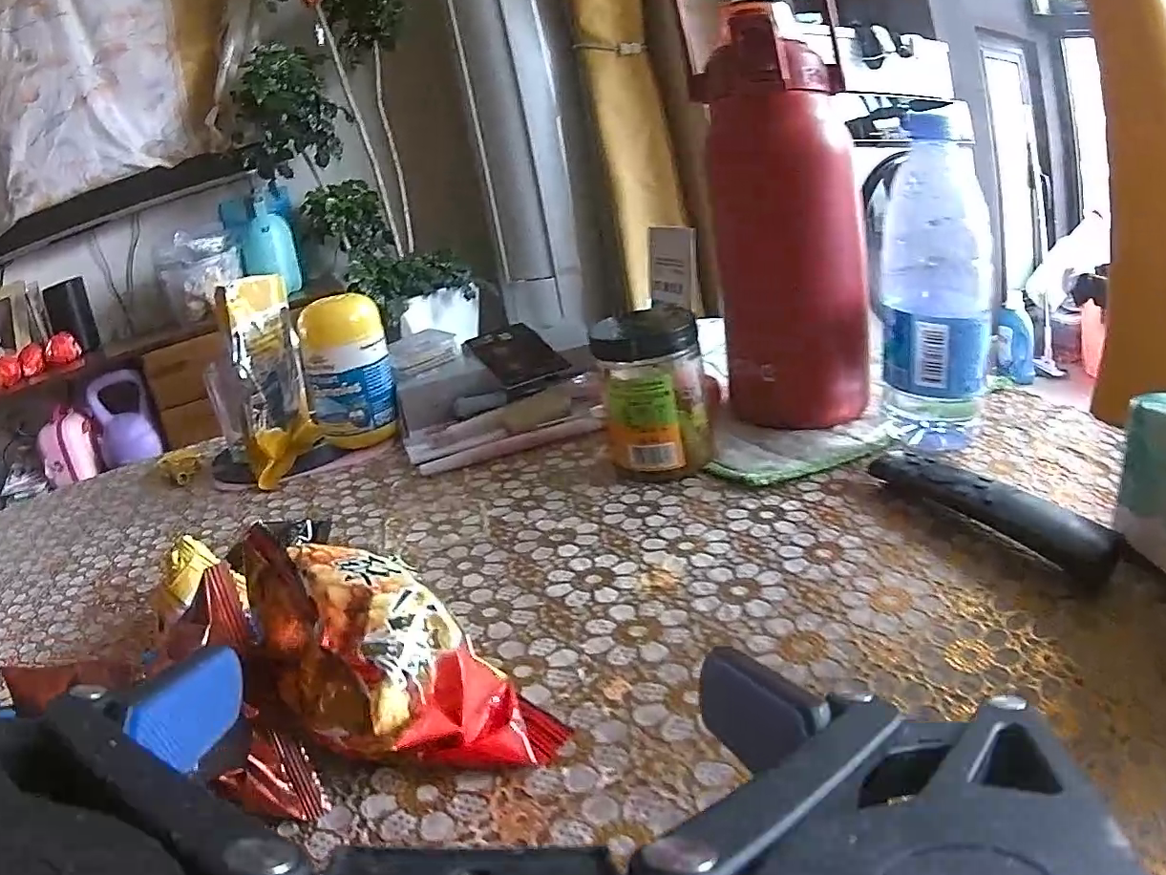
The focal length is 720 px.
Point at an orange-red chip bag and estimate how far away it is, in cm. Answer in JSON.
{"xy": [369, 655], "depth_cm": 18.9}
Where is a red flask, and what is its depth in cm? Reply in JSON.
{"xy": [787, 216], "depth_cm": 35.5}
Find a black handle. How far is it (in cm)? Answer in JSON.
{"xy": [1042, 526], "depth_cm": 23.3}
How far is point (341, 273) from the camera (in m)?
1.644
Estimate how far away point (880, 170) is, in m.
1.378
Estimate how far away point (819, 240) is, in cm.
35.4
